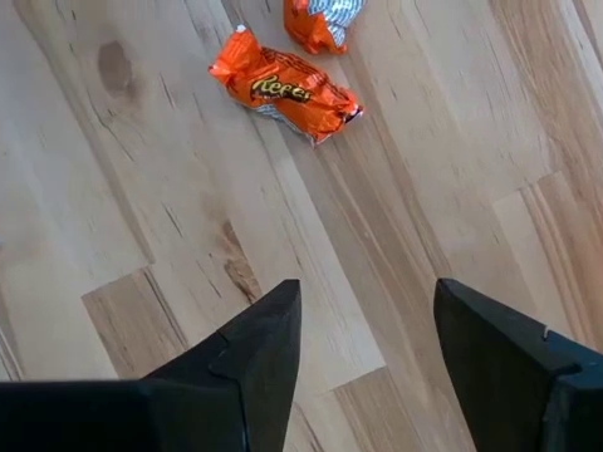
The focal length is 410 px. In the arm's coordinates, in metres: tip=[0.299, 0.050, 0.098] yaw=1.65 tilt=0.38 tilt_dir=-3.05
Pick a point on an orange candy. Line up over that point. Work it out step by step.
Orange candy: at (270, 79)
Spot straight below the gripper: (357, 264)
Gap right in the picture ≈ -0.043 m
Gap up in the picture ≈ 0.092 m
Picture right, in the arm's axes = (cos(yaw), sin(yaw)) = (cos(1.65), sin(1.65)) = (-0.079, 0.997)
Picture up, in the arm's axes = (-sin(yaw), cos(yaw)) = (-0.997, -0.079)
Move = gap right × picture right + gap up × picture up = -0.043 × (-0.079, 0.997) + 0.092 × (-0.997, -0.079) = (-0.088, -0.050) m
New position = tip + move = (0.299, 0.050) + (-0.088, -0.050) = (0.211, 0.000) m
Length of the move = √((-0.088)² + (-0.050)²) = 0.101 m
Lined up before moving (within 0.02 m)? 0.101 ≥ 0.02, so no
